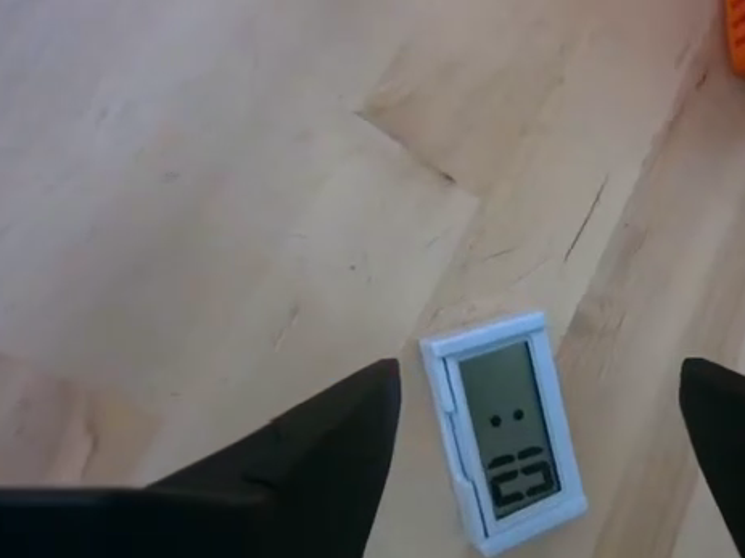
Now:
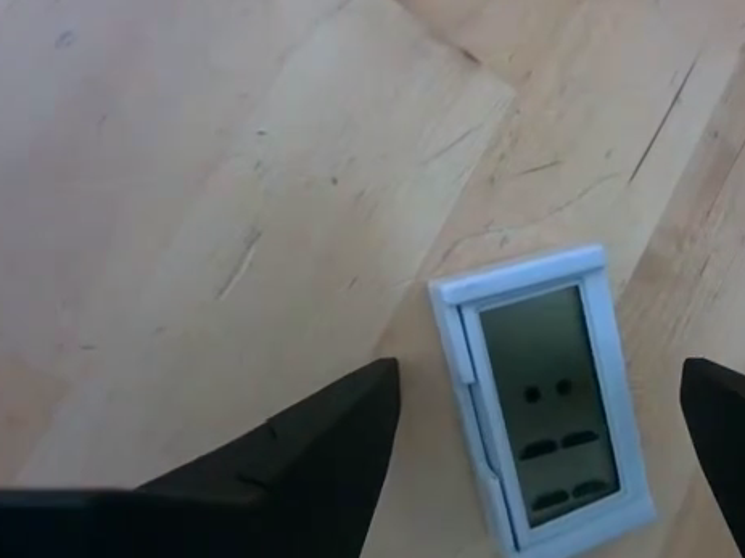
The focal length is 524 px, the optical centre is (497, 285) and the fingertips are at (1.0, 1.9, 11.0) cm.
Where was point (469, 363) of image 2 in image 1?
[451, 398]
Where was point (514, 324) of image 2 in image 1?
[482, 369]
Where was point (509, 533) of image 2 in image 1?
[480, 524]
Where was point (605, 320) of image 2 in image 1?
[547, 366]
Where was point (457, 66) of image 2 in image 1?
[438, 184]
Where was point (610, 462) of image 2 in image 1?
[553, 470]
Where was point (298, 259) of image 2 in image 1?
[327, 324]
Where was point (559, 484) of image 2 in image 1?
[516, 487]
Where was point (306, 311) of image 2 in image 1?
[333, 361]
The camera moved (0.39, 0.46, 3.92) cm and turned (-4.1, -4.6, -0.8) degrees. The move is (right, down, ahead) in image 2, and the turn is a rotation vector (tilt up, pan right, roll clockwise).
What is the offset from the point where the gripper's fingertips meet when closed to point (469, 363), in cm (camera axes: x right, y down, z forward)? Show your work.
Same point in image 1: (451, 398)
Lens distortion: small
Without the rotation = (451, 398) rotated by (4.1, 4.6, 0.8) degrees = (492, 359)
Parallax in x = 492 - 469 = 23 px
Pixels from centre = 492 - 497 = -5 px
Depth = (focal length * move right - pixels from centre * move ahead) / parallax = (524 * 0.39 - (-5) * 3.92) / 23 = (204.36 - (-19.6)) / 23 = 223.96 / 23 = 9.7 cm
Right of the camera = (x - centre x) * depth / focal length = (469 - 497) * 9.7 / 524 = -0.5 cm
Down from the camera = (y - centre y) * depth / focal length = (363 - 285) * 9.7 / 524 = 1.4 cm
From the fingertips = (right, down, depth) - fingertips = (-0.5, 1.4, 9.7) - (1.0, 1.9, 11.0) = (-1.5, -0.5, -1.3) cm
Would the fingertips close on that exact spot? yes
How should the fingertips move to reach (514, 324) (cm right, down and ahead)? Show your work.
Same point in image 1: (482, 369)
Lens distortion: small
Without the rotation = (482, 369) rotated by (4.1, 4.6, 0.8) degrees = (523, 331)
Parallax in x = 523 - 514 = 9 px, too small to triangulate
Depth by eye ~ 9.3 cm
Right of the camera = (x - centre x) * depth / focal length = (514 - 497) * 9.3 / 524 = 0.3 cm
Down from the camera = (y - centre y) * depth / focal length = (324 - 285) * 9.3 / 524 = 0.7 cm
From the fingertips = (right, down, depth) - fingertips = (0.3, 0.7, 9.3) - (1.0, 1.9, 11.0) = (-0.7, -1.2, -1.7) cm
Would the fingertips close on that exact spot? maybe
